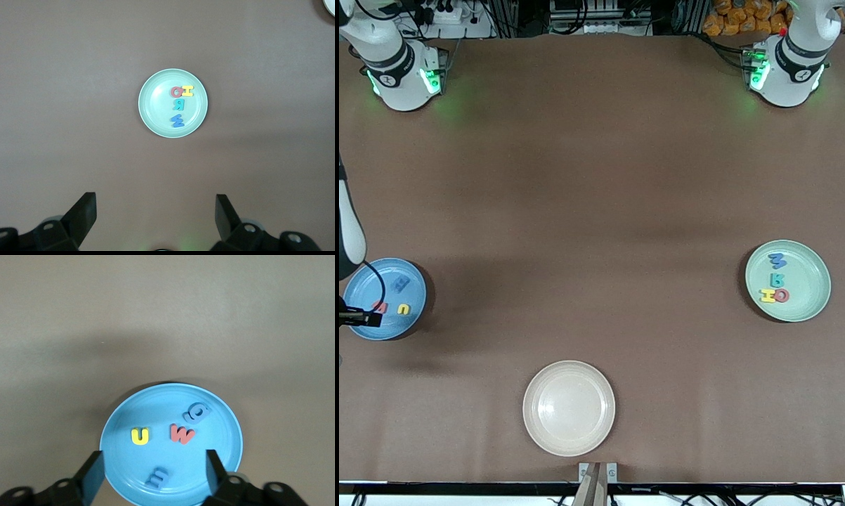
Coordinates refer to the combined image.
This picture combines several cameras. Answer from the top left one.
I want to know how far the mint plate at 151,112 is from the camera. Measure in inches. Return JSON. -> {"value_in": 23.9}
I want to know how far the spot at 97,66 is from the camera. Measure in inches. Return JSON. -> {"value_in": 23.3}
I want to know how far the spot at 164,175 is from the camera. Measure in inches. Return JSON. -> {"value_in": 25.6}
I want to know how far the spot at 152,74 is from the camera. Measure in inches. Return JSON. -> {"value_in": 23.4}
